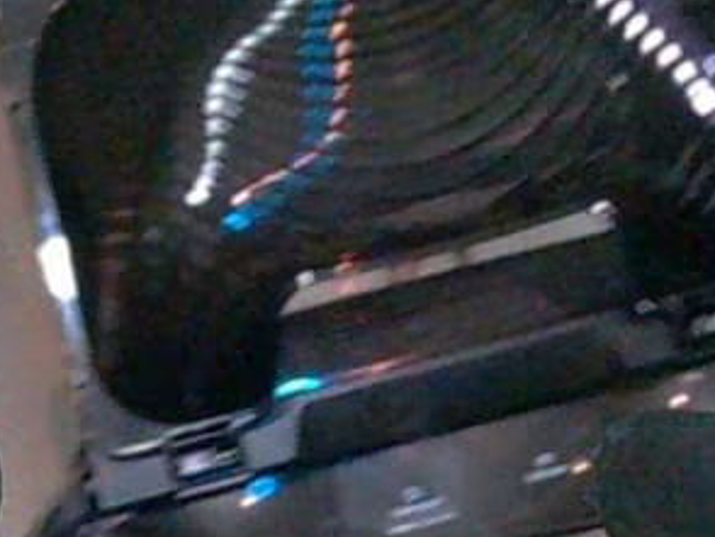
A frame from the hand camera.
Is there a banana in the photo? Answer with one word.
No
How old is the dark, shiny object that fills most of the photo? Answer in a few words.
Can't tell from the photo
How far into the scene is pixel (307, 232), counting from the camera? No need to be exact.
Roughly 683 mm
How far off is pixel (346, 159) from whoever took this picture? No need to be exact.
Roughly 685 mm
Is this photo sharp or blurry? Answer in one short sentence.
The photo is blurry.
